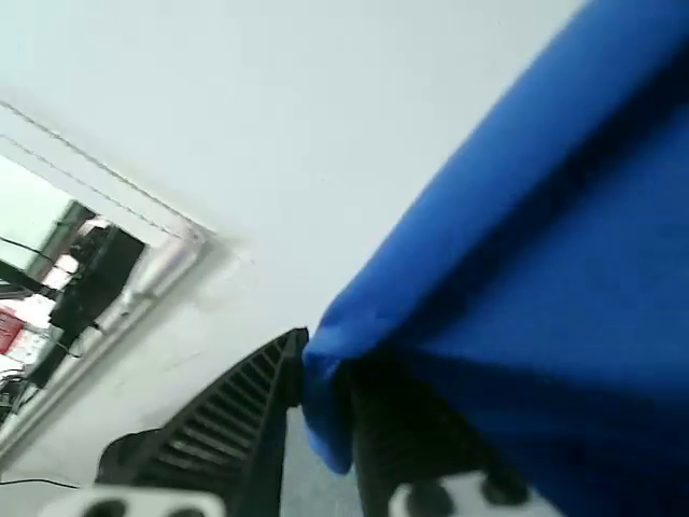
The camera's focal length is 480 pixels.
Along the viewing direction, how far away is the spot at x=16, y=55 in meters? Return JSON.
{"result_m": 0.462}
What distance is the spot at x=81, y=131 from the camera at in meters? Return JSON.
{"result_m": 0.517}
How far off is the spot at x=265, y=296 from whoever took this picture in meters? Return JSON.
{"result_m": 0.669}
i need the depth for the spot at x=27, y=80
(Unit: meters) Return JSON.
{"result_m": 0.480}
Kindly provide the distance between the spot at x=292, y=135 and the spot at x=81, y=131. (Unit: meters) Return JSON.
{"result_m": 0.224}
Quick sanity check: the spot at x=181, y=154 more than 0.3 metres out from the camera? Return JSON.
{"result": true}
